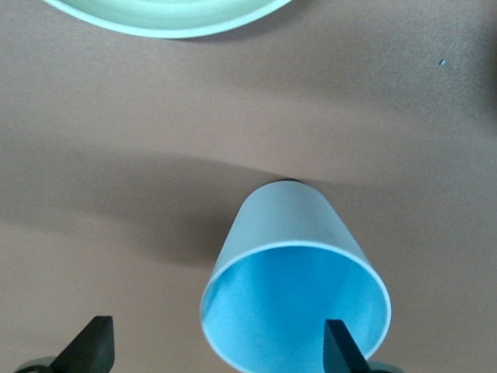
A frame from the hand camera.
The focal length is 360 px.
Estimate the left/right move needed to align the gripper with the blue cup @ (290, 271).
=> 4.0 centimeters right.
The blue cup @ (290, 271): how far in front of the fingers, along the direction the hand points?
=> 5.7 centimeters.
